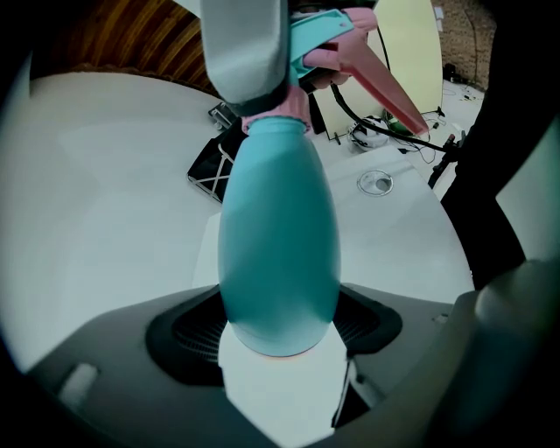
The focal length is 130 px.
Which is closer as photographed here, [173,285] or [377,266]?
[377,266]

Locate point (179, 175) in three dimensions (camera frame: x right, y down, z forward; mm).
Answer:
(-928, -411, 1036)

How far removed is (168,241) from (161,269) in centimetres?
22.4

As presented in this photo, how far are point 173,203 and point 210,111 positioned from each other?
1388 millimetres

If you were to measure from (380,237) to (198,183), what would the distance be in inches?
55.49

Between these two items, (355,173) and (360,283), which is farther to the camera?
(355,173)

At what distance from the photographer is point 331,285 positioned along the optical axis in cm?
5.6

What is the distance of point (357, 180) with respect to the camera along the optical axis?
0.791 ft

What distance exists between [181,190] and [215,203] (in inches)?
15.71

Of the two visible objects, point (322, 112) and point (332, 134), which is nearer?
point (322, 112)

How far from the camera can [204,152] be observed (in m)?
1.285

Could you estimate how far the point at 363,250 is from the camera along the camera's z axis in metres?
0.183

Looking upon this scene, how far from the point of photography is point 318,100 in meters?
1.048

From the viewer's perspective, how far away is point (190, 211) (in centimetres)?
107.4

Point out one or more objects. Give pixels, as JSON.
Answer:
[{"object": "trigger", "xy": [386, 83]}]

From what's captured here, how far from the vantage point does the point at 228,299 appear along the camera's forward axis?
5.9 cm

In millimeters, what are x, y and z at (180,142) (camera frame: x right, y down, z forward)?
(-1028, -808, 1078)

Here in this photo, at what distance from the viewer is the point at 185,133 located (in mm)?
1149
